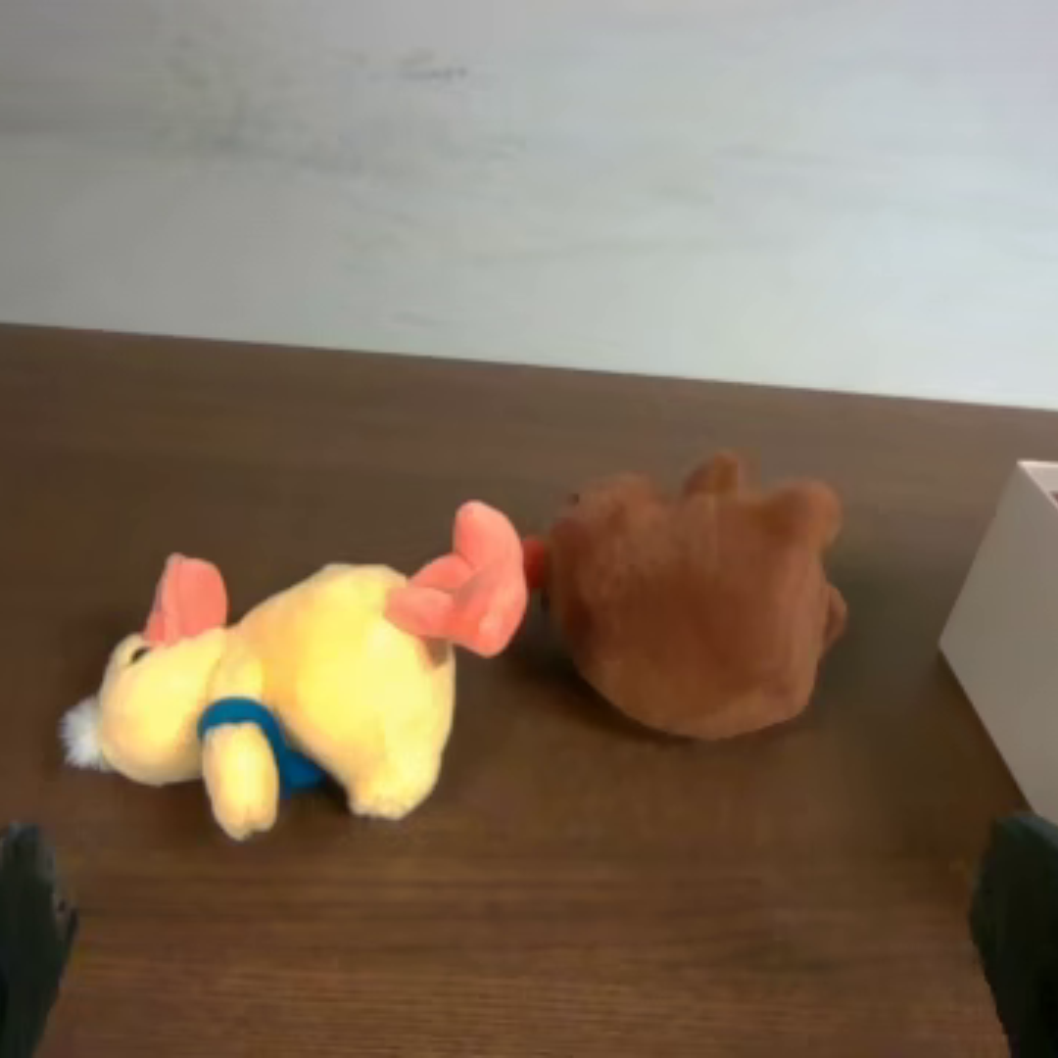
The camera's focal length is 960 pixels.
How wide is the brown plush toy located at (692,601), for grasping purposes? 9.7 centimetres.
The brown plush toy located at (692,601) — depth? 32.6 centimetres.
